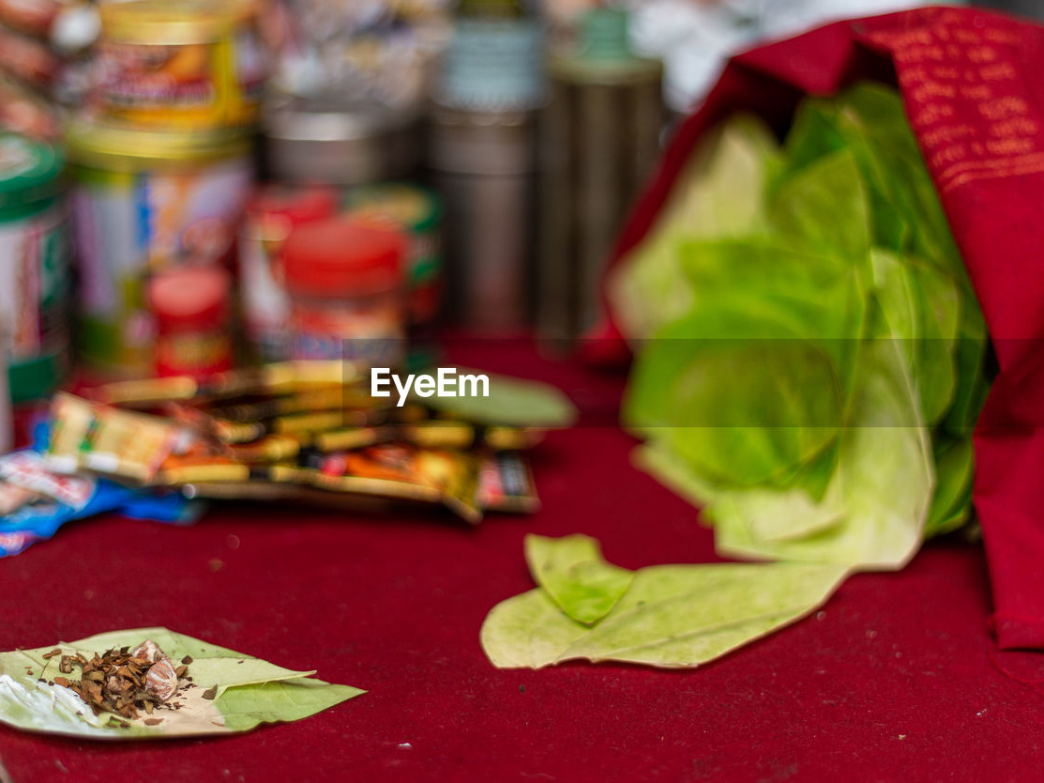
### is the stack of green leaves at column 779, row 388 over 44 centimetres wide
No

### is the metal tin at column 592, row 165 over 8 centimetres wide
No

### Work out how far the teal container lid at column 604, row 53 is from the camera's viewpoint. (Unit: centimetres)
Roughly 94.9 centimetres

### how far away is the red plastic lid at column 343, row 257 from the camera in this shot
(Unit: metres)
Roughly 0.859 metres

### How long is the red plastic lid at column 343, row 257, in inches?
Roughly 2.4 inches

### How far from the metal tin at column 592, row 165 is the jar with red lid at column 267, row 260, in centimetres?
Roughly 18.3 centimetres

